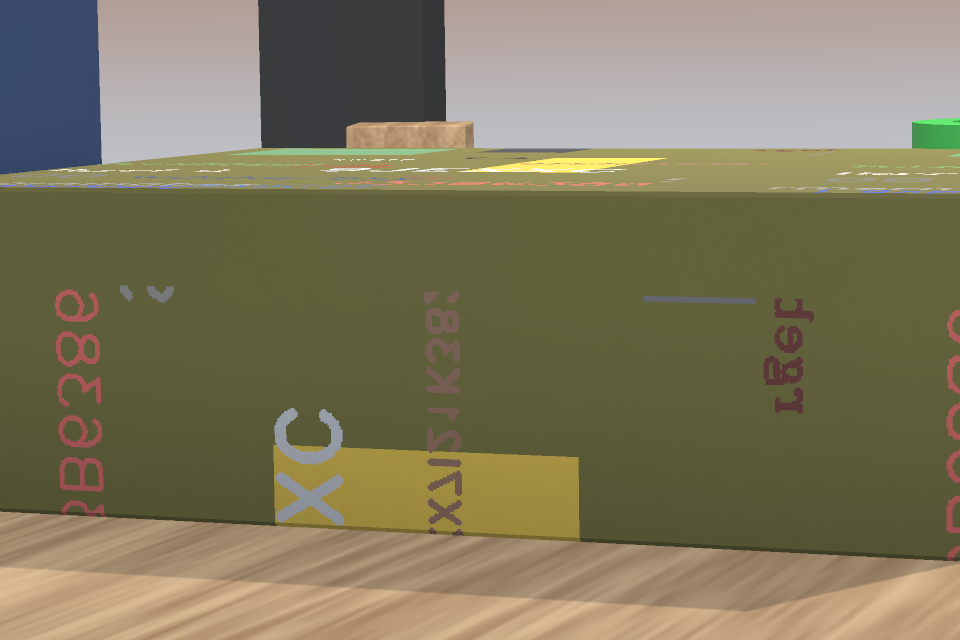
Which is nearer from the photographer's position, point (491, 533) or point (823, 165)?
point (491, 533)

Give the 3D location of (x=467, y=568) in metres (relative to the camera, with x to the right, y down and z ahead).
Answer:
(-0.002, 0.040, 0.468)

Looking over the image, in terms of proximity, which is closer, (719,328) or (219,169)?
(719,328)

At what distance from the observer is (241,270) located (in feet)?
1.664

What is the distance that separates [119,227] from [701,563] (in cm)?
12.2

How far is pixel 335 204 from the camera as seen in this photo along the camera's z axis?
0.499 metres

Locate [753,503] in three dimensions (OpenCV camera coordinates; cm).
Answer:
(4.5, 3.0, 47.8)

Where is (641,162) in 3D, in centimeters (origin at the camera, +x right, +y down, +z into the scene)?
(3.2, -3.1, 58.1)

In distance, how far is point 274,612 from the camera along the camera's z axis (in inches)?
17.13

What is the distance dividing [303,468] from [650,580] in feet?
0.255

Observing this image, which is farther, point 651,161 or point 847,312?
point 651,161

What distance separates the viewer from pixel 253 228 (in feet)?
1.658

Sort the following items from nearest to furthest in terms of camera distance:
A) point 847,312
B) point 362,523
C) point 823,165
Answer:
point 847,312 < point 362,523 < point 823,165

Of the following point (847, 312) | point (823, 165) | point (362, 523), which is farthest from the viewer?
point (823, 165)

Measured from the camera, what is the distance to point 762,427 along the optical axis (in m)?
0.476

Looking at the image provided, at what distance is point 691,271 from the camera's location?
47.8cm

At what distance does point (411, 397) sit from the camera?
1.633ft

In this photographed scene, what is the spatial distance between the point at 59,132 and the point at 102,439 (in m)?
1.136

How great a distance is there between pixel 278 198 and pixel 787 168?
103 millimetres

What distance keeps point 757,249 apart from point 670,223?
15 mm

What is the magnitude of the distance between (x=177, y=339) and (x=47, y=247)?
0.030 meters

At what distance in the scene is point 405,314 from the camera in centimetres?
49.7

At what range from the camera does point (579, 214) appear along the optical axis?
0.484 meters
